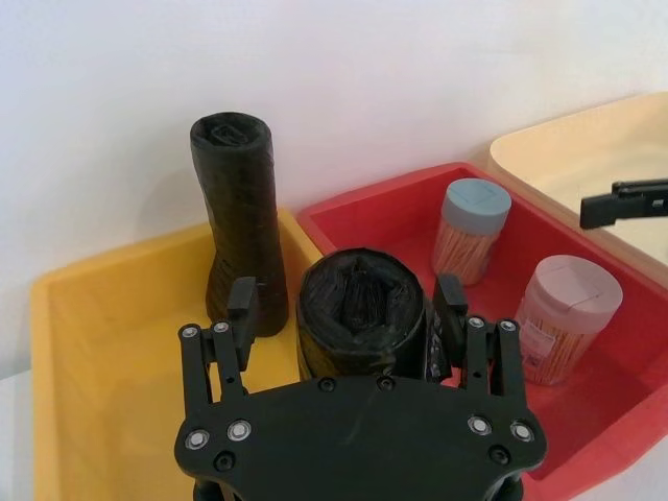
Along the camera's viewing axis, the point at (100,65) is 9 inches out.
Between the point at (462,200) and the point at (245,165), the more distant from the lens is the point at (462,200).
The range from the camera to the point at (124,472) is 10 inches.
The depth at the point at (422,325) is 6 inches.
Measured point to point, the point at (458,150) and the point at (124,472) are 15 inches apart.
The distance from the camera to the point at (39,36) comes out to 8 inches.
Going straight from the point at (39,36) to the point at (462,200) covers 11 inches.
The distance from the camera to the point at (458,150) comes out to 16 inches.
